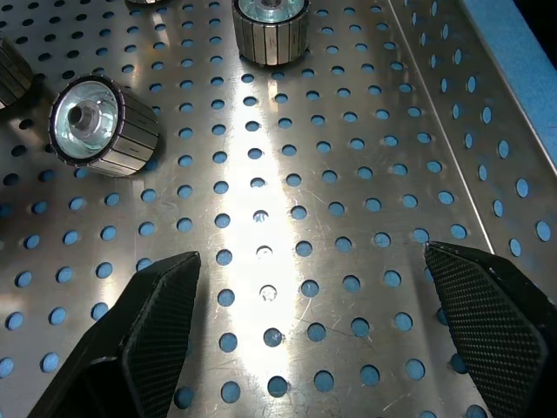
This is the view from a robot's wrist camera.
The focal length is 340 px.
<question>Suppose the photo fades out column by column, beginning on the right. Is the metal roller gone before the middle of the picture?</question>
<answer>No</answer>
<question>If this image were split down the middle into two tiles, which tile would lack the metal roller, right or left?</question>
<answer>Right</answer>
